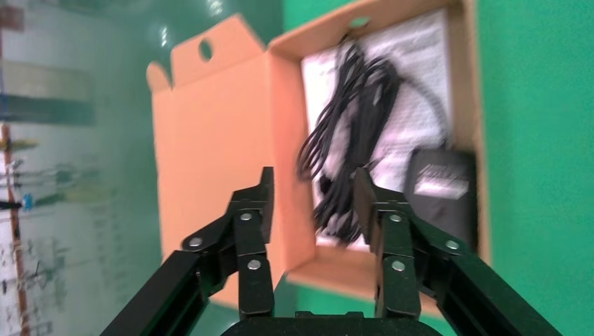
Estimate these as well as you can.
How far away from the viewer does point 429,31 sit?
244 mm

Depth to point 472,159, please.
219 mm

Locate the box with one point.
466,84

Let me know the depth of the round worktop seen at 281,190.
Not in this picture

